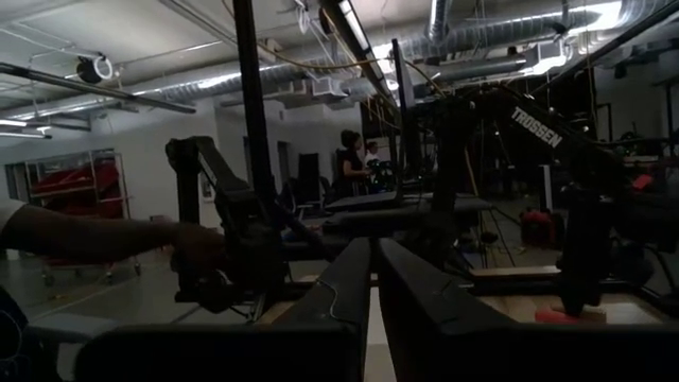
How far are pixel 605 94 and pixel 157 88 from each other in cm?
615.2

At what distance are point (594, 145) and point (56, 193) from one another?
5.88 metres

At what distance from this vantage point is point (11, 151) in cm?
497.6

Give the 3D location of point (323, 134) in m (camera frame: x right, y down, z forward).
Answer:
(-0.307, -0.924, 5.448)

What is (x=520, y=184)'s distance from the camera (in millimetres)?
4774

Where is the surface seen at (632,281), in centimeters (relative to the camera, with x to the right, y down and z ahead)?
(44.5, 13.6, 52.1)

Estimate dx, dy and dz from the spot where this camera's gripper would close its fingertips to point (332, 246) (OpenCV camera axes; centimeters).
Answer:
(-4.2, 15.4, 99.2)

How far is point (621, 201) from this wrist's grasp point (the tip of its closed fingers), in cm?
53.9

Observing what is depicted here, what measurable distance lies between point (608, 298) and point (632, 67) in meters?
5.57

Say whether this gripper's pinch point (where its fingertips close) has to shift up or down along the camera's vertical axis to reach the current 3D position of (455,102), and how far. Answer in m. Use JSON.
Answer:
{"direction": "up", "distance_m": 0.187}

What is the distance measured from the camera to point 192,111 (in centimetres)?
517.3

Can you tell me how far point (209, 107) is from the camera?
5.21 metres

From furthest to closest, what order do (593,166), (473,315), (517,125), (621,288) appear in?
(621,288) → (517,125) → (593,166) → (473,315)

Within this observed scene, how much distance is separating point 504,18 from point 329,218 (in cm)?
396.2

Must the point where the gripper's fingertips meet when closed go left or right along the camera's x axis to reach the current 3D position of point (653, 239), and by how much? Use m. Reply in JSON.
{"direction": "right", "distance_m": 0.418}

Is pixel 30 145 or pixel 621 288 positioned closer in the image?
pixel 621 288

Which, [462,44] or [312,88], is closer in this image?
[462,44]

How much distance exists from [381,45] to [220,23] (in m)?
1.95

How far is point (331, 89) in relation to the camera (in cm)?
534.2

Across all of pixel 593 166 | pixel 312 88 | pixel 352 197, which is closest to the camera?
pixel 593 166

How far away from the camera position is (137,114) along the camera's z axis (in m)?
5.10

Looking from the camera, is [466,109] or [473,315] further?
[466,109]

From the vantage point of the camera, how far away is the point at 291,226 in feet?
2.64

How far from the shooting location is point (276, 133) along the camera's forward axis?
540.1 cm

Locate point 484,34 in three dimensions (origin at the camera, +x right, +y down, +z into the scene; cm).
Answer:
(171.1, -190.9, 411.9)

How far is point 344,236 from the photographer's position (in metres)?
1.15
